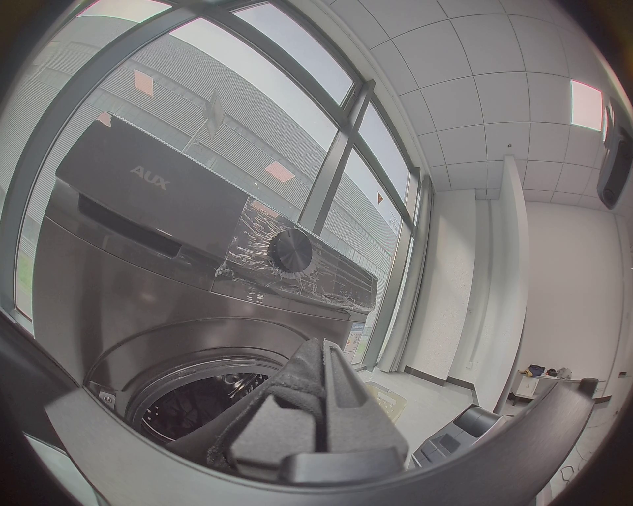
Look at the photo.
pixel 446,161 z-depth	176.9 cm
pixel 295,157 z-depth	102.6 cm
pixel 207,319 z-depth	17.1 cm
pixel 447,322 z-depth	174.1 cm
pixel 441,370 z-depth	156.7 cm
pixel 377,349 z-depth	177.5 cm
